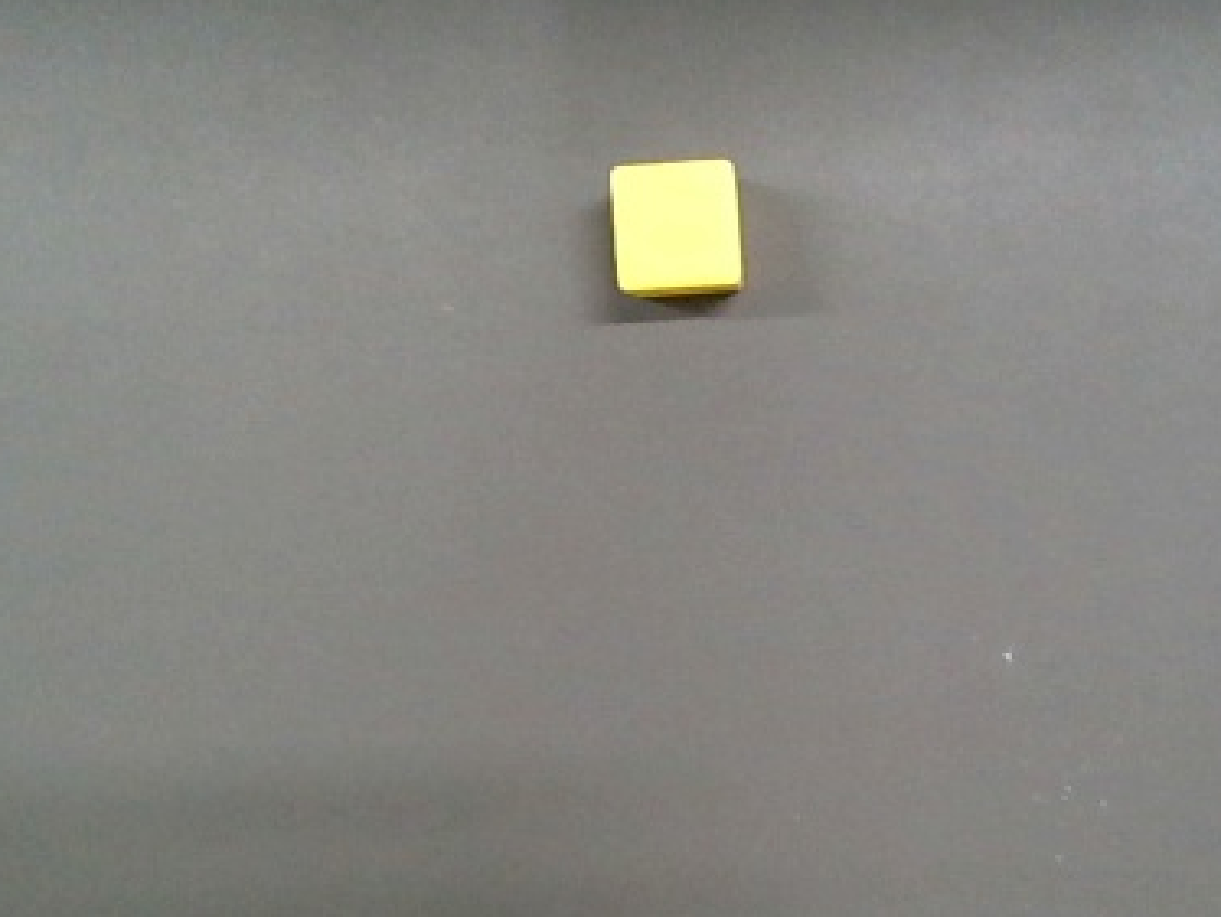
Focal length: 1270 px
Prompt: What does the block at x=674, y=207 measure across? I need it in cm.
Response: 5.0

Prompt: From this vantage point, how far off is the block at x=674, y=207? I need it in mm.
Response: 509

